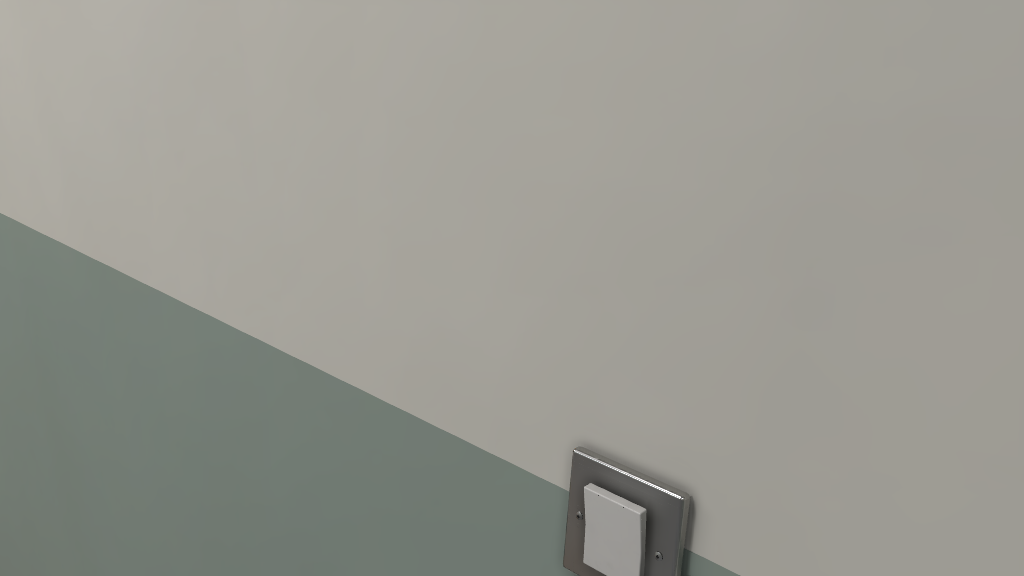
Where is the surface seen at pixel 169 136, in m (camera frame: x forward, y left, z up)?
(0.938, 0.350, 0.155)

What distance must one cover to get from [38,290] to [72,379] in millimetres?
147

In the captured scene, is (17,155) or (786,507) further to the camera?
(17,155)

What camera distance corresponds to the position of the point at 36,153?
1.21 meters

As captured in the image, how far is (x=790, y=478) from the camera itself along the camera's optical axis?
1.597 ft

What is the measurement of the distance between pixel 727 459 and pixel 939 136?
0.21m

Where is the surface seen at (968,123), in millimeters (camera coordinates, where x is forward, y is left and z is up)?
(402, -200, 72)

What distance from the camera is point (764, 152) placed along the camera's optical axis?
47.3cm

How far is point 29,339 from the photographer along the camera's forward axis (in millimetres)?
1332

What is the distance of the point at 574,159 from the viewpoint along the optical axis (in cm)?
56.3

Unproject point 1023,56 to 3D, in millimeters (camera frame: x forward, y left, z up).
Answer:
(384, -214, 97)

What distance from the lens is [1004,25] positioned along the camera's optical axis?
0.39 m

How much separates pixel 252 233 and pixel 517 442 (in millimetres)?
360

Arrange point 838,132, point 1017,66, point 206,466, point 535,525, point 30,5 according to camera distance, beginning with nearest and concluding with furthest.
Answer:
point 1017,66
point 838,132
point 535,525
point 206,466
point 30,5

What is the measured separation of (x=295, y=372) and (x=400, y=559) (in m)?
0.20

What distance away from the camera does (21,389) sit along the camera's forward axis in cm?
138.8

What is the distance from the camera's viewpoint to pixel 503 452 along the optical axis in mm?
644

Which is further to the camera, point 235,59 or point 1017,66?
point 235,59

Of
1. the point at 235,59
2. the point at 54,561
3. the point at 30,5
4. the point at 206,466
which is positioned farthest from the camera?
the point at 54,561

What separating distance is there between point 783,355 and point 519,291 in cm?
19.3

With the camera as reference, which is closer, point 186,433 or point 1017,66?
point 1017,66

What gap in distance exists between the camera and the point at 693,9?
49.1cm

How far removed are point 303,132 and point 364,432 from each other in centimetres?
25.5
